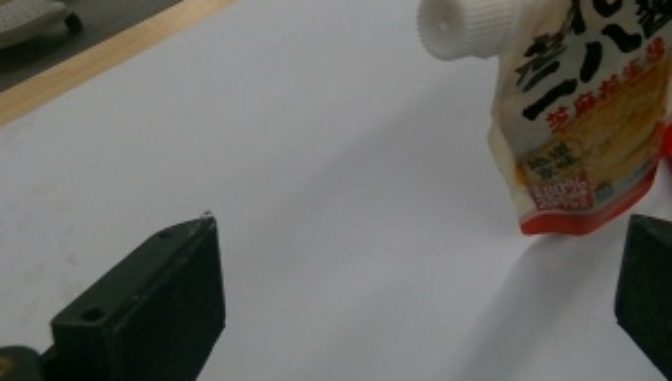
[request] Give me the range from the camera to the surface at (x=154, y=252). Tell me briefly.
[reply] 8.2 centimeters, roughly.
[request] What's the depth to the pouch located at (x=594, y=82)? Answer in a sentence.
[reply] I'd say 15.0 centimeters.
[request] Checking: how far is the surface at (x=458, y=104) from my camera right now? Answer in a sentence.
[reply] The camera is 31.5 centimeters from the surface at (x=458, y=104).
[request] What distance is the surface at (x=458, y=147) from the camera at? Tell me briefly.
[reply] Somewhere near 28.9 centimeters.
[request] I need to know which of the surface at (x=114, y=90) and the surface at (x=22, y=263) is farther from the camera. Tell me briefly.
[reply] the surface at (x=114, y=90)
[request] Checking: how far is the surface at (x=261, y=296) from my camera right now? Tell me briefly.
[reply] Looks like 24.3 centimeters.
